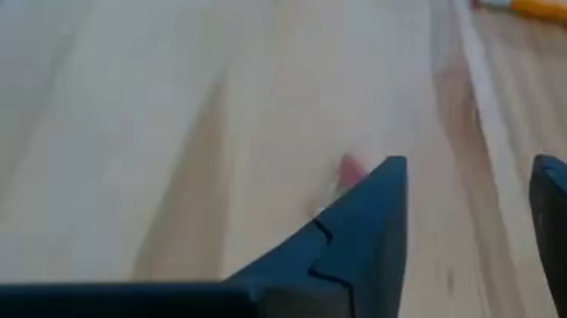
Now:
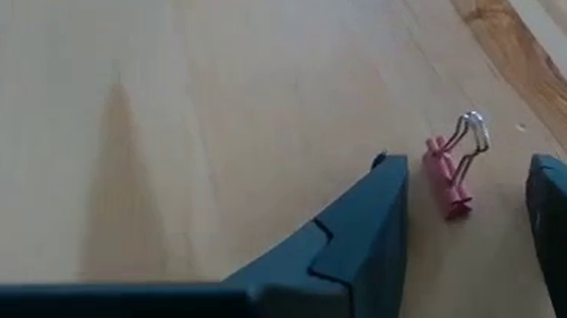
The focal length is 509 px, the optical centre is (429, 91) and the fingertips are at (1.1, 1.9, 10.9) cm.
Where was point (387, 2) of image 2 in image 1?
[392, 58]
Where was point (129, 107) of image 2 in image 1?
[220, 105]
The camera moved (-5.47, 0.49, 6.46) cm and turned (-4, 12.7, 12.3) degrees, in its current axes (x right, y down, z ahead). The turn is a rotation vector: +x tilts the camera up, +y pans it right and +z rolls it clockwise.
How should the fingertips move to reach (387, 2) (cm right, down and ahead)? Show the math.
Same point in image 1: (392, 58)
Lens distortion: small
With the camera's turn undone = (392, 58) rotated by (4, -12.7, -12.3) degrees = (264, 42)
Disparity in x = 264 - 387 = -123 px
Pixels from centre = 264 - 429 = -165 px
Depth = (focal length * move right - pixels from centre * move ahead) / disparity = (509 * (-5.47) - (-165) * 6.46) / (-123) = (-2784.23 - (-1065.9)) / (-123) = -1718.33 / (-123) = 14.0 cm
Right of the camera = (x - centre x) * depth / focal length = (387 - 429) * 14.0 / 509 = -1.2 cm
Down from the camera = (y - centre y) * depth / focal length = (2 - 91) * 14.0 / 509 = -2.4 cm
Offset = (right, down, depth) - fingertips = (-1.2, -2.4, 14.0) - (1.1, 1.9, 10.9) = (-2.3, -4.3, 3.1) cm
Is that point where the fingertips would close? no
